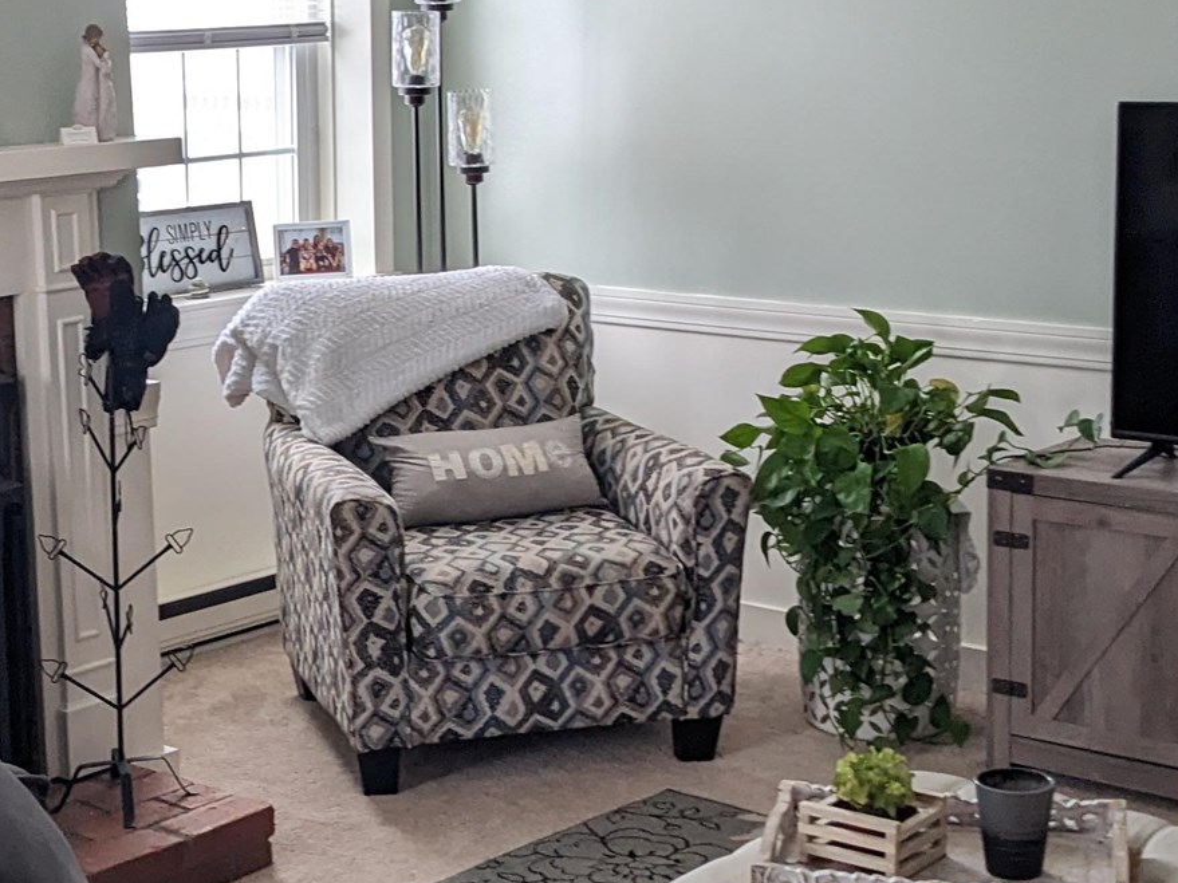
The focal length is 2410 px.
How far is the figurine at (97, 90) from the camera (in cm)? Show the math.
Opposite edges: (97, 24), (97, 141)
True size ~ 21.6 cm
Apparent size = 141 - 24 = 117 px
Distance from the camera = focal length * true size / apparent size = 2410 * 21.6 / 117 = 444.9 cm
